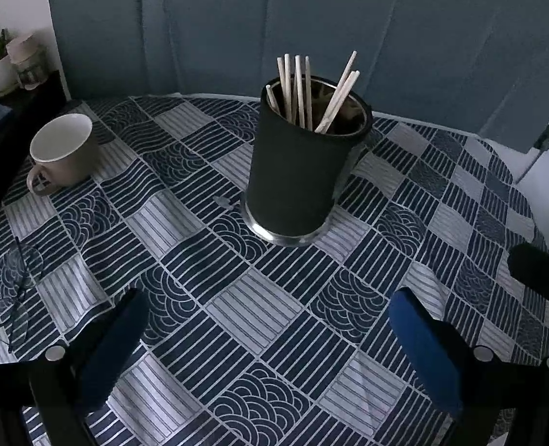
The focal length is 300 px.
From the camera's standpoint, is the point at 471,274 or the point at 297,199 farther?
the point at 471,274

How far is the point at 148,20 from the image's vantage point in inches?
14.57

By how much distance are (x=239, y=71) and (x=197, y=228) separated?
0.295 metres

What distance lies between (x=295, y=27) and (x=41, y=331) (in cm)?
54.8

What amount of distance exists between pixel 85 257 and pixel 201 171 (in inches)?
7.72

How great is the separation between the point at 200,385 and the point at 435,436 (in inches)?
10.53

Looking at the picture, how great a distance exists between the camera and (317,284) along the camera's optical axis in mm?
335

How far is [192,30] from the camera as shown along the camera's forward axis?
398mm

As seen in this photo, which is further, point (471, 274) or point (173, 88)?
point (173, 88)

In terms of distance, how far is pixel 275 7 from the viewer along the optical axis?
0.372 m

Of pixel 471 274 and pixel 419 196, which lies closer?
pixel 471 274

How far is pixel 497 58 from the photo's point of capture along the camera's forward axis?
41.3 centimetres

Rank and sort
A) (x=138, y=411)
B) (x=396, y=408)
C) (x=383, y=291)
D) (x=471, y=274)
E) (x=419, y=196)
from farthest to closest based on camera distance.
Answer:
(x=419, y=196) > (x=471, y=274) > (x=383, y=291) > (x=396, y=408) > (x=138, y=411)

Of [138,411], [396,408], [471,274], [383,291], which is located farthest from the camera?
[471,274]

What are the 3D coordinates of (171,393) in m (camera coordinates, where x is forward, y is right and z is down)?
(0.241, -0.096, 0.165)

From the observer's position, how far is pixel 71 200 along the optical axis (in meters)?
0.340

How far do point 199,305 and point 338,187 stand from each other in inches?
7.48

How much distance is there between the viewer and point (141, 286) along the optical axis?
0.296 m

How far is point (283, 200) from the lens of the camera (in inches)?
12.07

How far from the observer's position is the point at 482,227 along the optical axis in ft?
1.426

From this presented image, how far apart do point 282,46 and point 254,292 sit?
0.385 meters

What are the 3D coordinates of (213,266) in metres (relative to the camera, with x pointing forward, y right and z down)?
(0.327, -0.068, 0.049)

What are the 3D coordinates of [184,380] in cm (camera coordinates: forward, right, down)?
(25.1, -8.5, 15.3)
